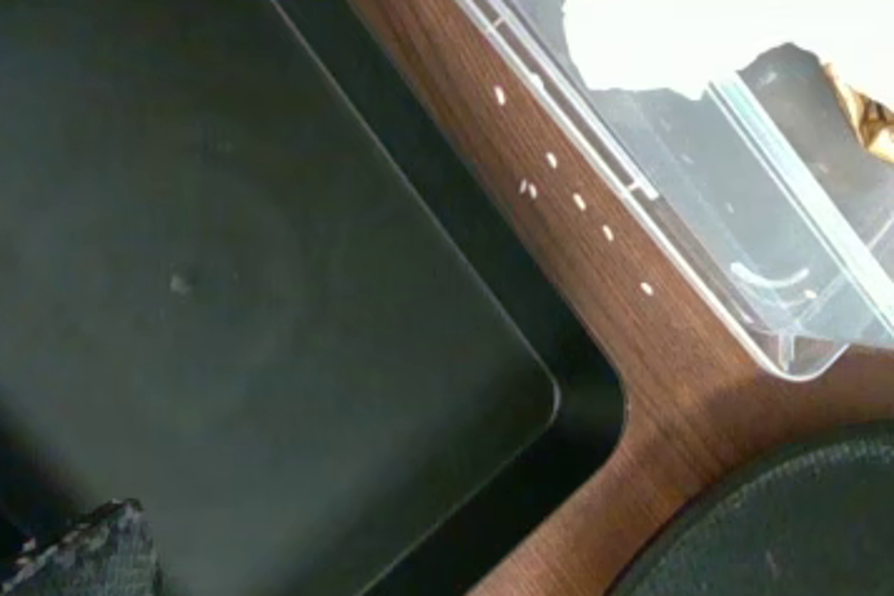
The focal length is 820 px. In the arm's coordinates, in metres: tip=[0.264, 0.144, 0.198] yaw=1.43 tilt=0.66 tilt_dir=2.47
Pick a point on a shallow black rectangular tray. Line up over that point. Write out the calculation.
Shallow black rectangular tray: at (149, 279)
Where the gripper would land: (338, 403)
Offset right in the picture ≈ -0.064 m
Offset up in the picture ≈ 0.042 m
Picture right, in the arm's axes = (cos(yaw), sin(yaw)) = (cos(1.43), sin(1.43)) = (0.140, 0.990)
Picture up, in the arm's axes = (-sin(yaw), cos(yaw)) = (-0.990, 0.140)
Move = offset right × picture right + offset up × picture up = -0.064 × (0.140, 0.990) + 0.042 × (-0.990, 0.140) = (-0.051, -0.057) m
New position = tip + move = (0.264, 0.144) + (-0.051, -0.057) = (0.213, 0.087) m
Distance to move = √((-0.051)² + (-0.057)²) = 0.076 m
Lined up before moving (within 0.02 m)? 0.076 ≥ 0.02, so no
